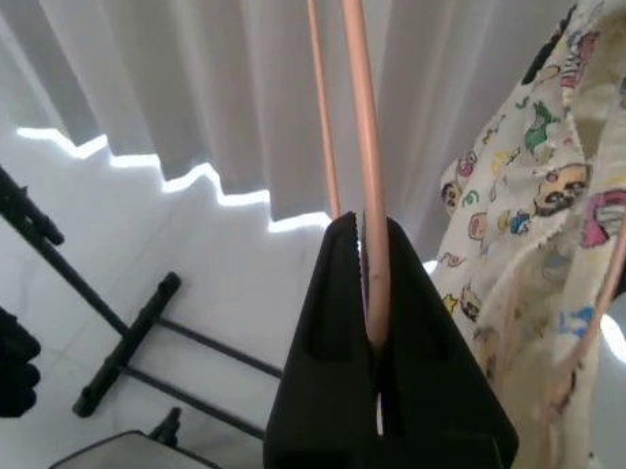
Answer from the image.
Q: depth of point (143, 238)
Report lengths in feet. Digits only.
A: 4
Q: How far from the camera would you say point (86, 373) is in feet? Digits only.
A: 4
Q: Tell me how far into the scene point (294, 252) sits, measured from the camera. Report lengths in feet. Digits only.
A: 4
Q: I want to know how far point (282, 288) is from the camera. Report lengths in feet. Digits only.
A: 4
